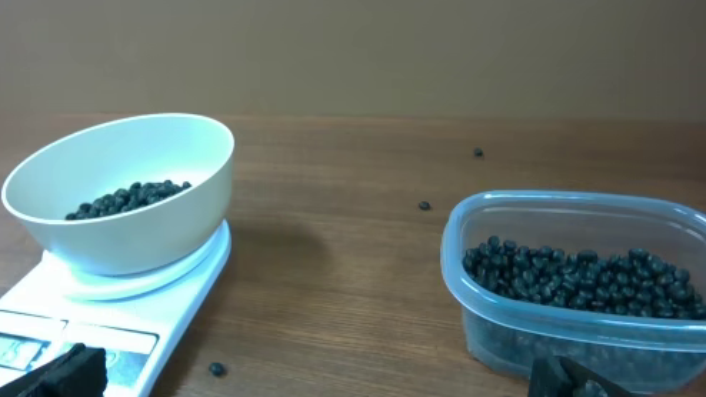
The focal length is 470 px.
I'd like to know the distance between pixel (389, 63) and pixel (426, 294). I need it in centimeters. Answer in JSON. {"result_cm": 33.6}
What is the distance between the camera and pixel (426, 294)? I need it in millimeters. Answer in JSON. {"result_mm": 350}
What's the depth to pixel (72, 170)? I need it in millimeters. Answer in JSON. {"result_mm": 376}
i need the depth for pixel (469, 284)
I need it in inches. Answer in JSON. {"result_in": 10.0}
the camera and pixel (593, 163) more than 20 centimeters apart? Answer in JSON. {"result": true}
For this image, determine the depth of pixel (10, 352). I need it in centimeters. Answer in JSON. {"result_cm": 29.1}
